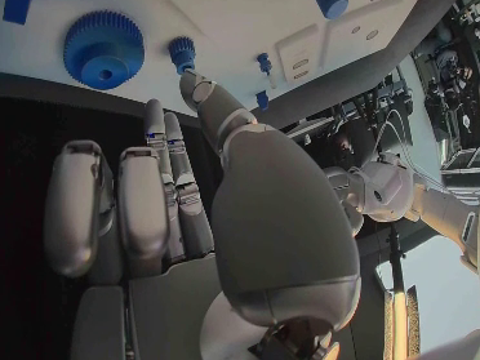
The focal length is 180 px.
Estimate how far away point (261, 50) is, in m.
0.183
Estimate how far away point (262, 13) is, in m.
0.127
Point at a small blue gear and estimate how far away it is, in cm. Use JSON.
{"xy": [181, 53], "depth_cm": 13.4}
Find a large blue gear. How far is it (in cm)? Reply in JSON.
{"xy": [102, 49], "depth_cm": 9.0}
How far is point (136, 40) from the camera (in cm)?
10.3
